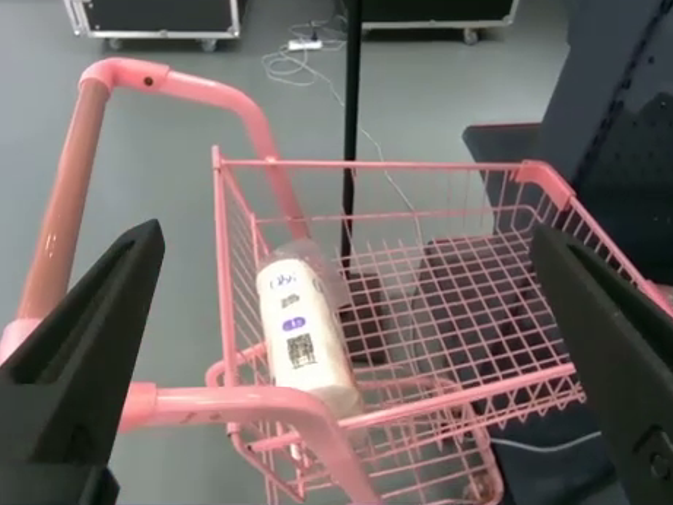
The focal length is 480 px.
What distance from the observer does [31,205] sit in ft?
5.035

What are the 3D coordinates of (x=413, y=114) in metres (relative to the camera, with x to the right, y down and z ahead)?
(0.314, -0.556, 1.989)

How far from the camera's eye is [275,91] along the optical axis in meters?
2.063

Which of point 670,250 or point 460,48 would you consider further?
point 460,48

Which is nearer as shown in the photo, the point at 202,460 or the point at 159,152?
the point at 202,460

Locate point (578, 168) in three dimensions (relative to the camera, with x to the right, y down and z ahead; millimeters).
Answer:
(331, -114, 677)

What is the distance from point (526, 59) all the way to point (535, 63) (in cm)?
4.7

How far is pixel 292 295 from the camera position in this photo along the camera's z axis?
49.5 centimetres

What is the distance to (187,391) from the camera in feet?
0.929

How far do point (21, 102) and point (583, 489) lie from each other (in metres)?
2.249

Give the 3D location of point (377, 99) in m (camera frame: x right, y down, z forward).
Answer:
(0.172, -0.635, 2.047)

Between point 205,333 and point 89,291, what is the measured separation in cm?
123.5

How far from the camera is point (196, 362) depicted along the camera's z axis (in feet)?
4.007

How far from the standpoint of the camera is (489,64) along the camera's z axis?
2.290 meters

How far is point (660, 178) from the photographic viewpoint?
0.723 m

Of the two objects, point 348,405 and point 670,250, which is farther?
point 670,250

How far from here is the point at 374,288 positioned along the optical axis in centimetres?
131.1

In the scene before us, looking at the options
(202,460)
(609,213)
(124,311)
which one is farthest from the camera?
(202,460)

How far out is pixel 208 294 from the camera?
135.2 centimetres

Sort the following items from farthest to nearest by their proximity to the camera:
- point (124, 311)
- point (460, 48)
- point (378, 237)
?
point (460, 48) > point (378, 237) > point (124, 311)

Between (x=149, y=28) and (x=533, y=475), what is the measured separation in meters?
2.223

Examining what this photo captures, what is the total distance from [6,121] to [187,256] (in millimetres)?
1033

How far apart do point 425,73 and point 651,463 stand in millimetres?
2303
